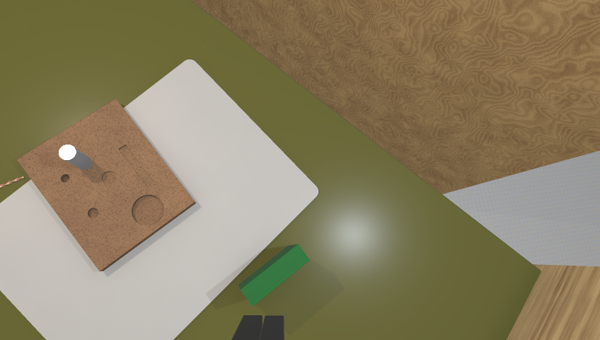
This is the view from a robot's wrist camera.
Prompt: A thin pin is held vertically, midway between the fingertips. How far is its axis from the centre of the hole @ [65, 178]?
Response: 9.1 inches.

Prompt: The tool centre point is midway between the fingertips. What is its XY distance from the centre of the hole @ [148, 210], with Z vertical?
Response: 5.2 inches.

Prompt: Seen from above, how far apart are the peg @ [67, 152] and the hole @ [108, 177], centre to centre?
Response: 1.3 inches.

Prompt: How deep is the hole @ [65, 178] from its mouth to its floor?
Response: 0.4 inches.

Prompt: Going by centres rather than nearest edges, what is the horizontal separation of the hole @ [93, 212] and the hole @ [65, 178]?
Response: 2.1 inches.

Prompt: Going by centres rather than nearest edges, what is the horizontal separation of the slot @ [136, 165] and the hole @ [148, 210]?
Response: 2.2 inches.

